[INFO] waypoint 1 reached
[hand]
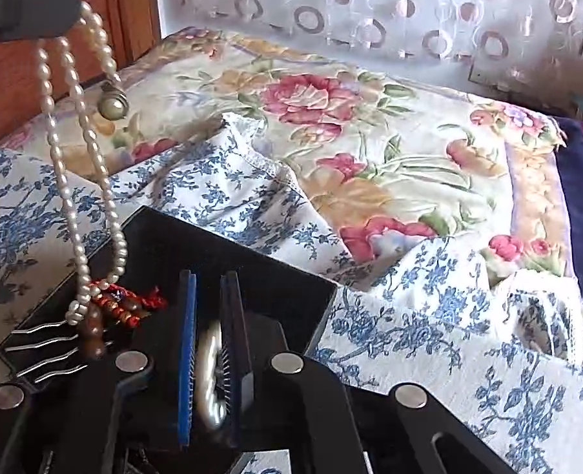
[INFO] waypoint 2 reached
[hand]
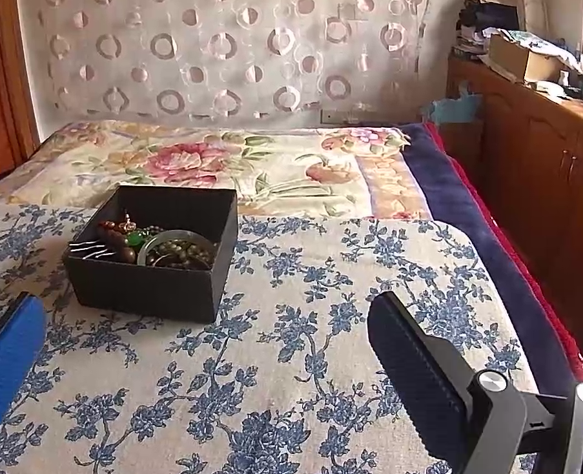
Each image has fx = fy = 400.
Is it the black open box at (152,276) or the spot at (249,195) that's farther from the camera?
The spot at (249,195)

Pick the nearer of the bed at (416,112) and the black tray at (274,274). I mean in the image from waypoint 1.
The black tray

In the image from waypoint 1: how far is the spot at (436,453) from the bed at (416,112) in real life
108 centimetres

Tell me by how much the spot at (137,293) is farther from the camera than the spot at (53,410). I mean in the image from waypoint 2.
7 centimetres

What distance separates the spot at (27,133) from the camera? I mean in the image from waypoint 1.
73 centimetres

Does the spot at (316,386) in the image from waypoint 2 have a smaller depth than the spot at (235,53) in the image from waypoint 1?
Yep

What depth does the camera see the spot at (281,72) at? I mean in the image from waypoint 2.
203 centimetres

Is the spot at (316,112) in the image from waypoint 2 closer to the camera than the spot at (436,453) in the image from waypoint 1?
Nope

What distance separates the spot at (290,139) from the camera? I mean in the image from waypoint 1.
89 centimetres

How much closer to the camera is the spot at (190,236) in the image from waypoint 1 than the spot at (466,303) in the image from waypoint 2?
12 centimetres

